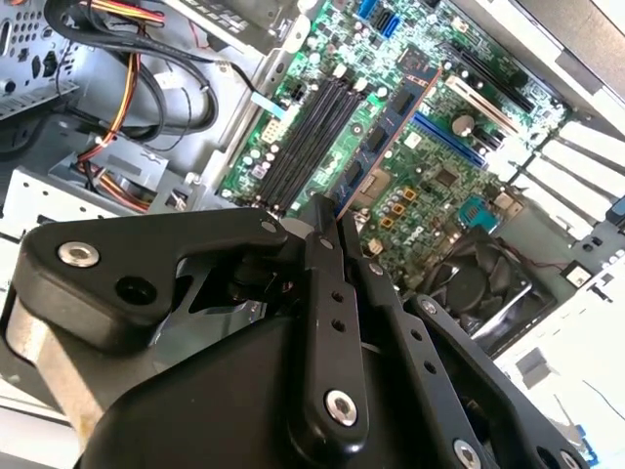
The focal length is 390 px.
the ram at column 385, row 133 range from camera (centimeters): 15.1
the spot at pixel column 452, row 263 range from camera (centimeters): 36.4
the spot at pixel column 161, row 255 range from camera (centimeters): 7.9
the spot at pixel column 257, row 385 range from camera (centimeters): 6.8
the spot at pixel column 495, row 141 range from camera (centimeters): 36.0
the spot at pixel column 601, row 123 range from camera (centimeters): 32.8
